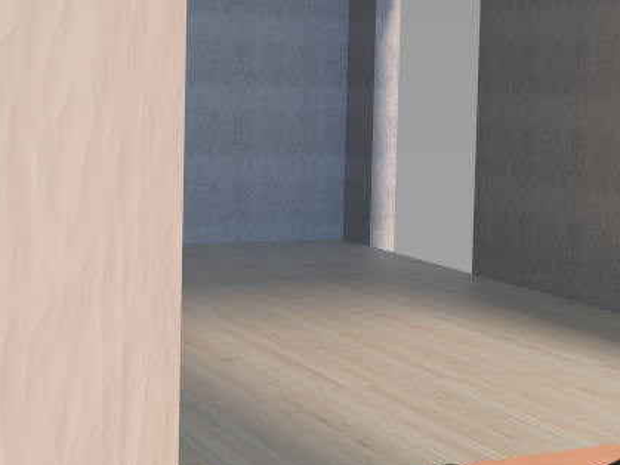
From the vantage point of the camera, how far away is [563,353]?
18.8 ft

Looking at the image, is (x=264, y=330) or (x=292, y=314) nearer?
(x=264, y=330)

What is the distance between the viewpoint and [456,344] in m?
5.90

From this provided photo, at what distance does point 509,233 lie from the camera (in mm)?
7707

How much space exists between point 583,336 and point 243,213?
3.88 meters

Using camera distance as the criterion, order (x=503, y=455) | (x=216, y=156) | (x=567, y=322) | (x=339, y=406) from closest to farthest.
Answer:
(x=503, y=455), (x=339, y=406), (x=567, y=322), (x=216, y=156)

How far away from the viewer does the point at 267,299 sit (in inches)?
277

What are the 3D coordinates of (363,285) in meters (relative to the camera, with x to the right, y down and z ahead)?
(0.31, 0.30, 7.59)

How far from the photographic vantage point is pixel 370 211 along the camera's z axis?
9.40 meters

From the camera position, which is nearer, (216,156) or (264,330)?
(264,330)

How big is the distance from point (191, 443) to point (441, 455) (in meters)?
0.79

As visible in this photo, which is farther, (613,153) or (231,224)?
(231,224)

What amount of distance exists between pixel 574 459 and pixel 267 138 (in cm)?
572

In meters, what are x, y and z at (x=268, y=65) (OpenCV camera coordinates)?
(-0.30, -1.20, 9.45)

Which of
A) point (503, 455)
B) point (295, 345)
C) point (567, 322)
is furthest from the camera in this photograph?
point (567, 322)

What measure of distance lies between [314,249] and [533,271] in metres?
2.10

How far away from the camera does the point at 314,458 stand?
4094 millimetres

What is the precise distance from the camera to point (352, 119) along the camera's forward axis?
963cm

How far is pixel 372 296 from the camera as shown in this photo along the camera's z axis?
7.17 meters

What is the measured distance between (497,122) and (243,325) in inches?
92.2

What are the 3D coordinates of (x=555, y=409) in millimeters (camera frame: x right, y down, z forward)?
(888, 640, 4723)

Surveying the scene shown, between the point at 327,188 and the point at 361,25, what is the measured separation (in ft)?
4.03

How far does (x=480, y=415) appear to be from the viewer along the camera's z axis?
4.63 meters
